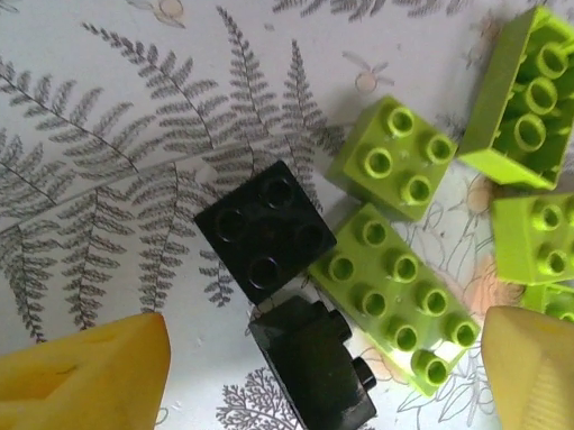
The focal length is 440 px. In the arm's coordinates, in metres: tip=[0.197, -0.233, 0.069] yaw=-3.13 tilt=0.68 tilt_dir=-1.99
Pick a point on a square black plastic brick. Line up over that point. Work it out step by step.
Square black plastic brick: at (269, 234)
Spot straight below the gripper: (288, 310)
Offset right in the picture ≈ -0.006 m
Offset up in the picture ≈ 0.022 m
Picture right, in the arm's axes = (cos(yaw), sin(yaw)) = (cos(-3.13), sin(-3.13)) = (-1.000, -0.012)
Picture up, in the arm's axes = (-sin(yaw), cos(yaw)) = (0.012, -1.000)
Move = offset right * picture right + offset up * picture up = -0.006 * (-1.000, -0.012) + 0.022 * (0.012, -1.000) = (0.006, -0.022) m
Goal = tip + move = (0.197, -0.233) + (0.006, -0.022) = (0.203, -0.255) m
Distance to move = sqrt(0.006^2 + (-0.022)^2) = 0.023 m
Lined up to begin with (within 0.02 m)? 0.023 >= 0.02, so no
